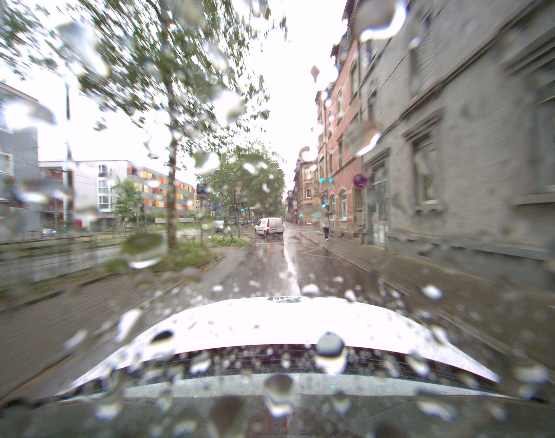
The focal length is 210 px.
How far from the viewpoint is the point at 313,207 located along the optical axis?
35.4m

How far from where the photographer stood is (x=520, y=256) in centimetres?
371

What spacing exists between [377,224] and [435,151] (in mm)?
4520

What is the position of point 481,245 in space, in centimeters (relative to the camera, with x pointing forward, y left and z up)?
(436, -419, -58)

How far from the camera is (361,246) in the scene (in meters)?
9.93

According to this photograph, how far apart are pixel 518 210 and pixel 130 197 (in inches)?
1638

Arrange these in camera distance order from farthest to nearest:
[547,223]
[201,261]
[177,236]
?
[177,236]
[201,261]
[547,223]

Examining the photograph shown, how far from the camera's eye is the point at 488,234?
431 centimetres

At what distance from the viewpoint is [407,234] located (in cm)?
695

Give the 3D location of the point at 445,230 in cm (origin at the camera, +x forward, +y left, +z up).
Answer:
(545, -430, -32)

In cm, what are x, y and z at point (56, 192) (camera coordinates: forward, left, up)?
(3895, 4217, 464)

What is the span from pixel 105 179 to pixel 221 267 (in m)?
42.5

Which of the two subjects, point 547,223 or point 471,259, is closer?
point 547,223

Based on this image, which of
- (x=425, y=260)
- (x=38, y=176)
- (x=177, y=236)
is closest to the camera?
(x=425, y=260)

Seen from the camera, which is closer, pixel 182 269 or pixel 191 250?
pixel 182 269

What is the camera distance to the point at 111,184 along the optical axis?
37198mm

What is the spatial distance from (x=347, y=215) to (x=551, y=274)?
1016 cm

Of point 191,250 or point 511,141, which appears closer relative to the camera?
point 511,141

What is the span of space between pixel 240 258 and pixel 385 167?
22.6 ft

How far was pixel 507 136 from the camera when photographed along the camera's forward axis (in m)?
3.92

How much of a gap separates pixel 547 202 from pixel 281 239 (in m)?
16.6

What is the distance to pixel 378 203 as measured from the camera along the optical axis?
960 cm

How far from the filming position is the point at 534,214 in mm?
3520
